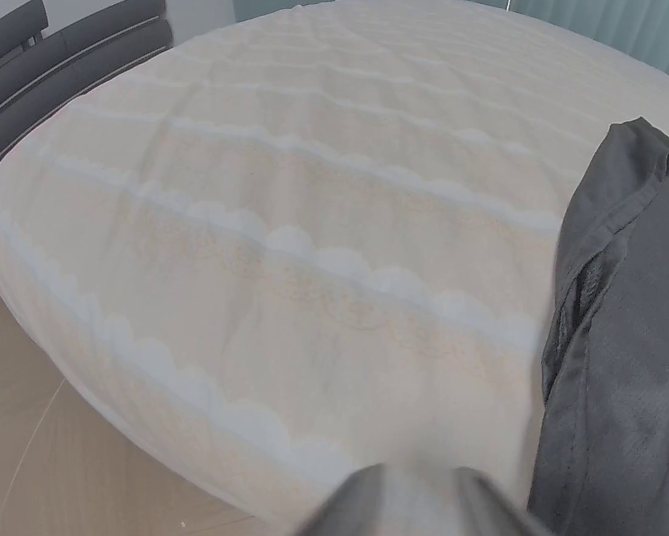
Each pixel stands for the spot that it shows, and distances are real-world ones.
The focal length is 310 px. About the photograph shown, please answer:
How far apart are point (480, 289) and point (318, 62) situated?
324mm

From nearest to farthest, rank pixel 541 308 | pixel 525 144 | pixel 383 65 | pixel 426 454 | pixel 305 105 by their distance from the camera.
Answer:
pixel 426 454 < pixel 541 308 < pixel 525 144 < pixel 305 105 < pixel 383 65

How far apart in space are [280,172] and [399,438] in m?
0.157

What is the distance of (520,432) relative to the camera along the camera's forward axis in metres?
0.087

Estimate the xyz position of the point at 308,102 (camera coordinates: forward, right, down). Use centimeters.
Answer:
(25.3, -2.6, -13.6)

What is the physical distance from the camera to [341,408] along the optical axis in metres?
0.103

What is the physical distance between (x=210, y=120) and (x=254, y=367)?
0.704ft

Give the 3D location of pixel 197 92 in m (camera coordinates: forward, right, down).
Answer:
(0.298, -0.143, -0.175)

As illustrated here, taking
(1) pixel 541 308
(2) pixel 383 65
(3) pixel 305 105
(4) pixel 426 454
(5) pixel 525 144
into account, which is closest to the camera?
(4) pixel 426 454

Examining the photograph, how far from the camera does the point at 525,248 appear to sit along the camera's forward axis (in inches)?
5.45

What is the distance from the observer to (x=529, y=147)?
0.202m

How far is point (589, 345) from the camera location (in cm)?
9.5

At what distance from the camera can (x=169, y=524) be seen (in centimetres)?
40.8

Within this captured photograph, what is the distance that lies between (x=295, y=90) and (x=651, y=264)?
30.4 cm

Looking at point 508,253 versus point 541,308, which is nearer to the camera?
point 541,308

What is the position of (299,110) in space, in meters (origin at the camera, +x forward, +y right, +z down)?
(0.244, -0.032, -0.124)

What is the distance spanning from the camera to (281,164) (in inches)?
7.70

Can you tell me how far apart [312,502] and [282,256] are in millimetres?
102

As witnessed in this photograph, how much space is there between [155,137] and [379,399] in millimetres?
262

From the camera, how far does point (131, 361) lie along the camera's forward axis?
128 mm

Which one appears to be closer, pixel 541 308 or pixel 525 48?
pixel 541 308

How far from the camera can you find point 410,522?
8.2cm
